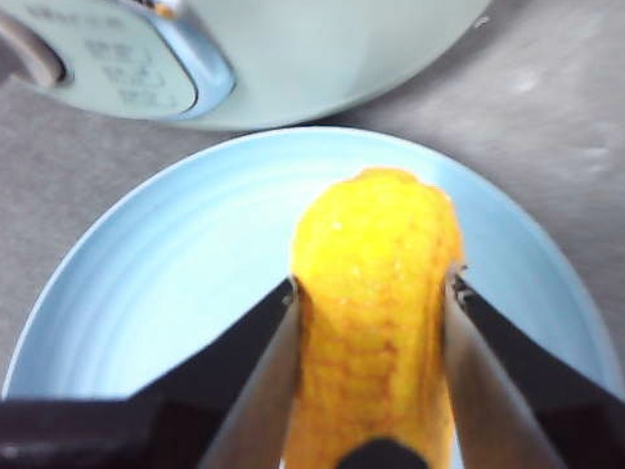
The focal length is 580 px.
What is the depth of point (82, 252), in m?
0.207
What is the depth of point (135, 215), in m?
0.215
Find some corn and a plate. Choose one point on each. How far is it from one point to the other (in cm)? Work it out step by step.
Corn: at (378, 242), depth ≈ 11.8 cm
Plate: at (189, 251), depth ≈ 22.1 cm
Offset in the image plane ≈ 7.2 cm
Depth offset = 22.1 − 11.8 = 10.3 cm
Straight-line distance = √(offset in the image plane² + depth offset²) = √(7.2² + 10.3²) = 12.6 cm
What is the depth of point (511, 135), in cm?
24.2
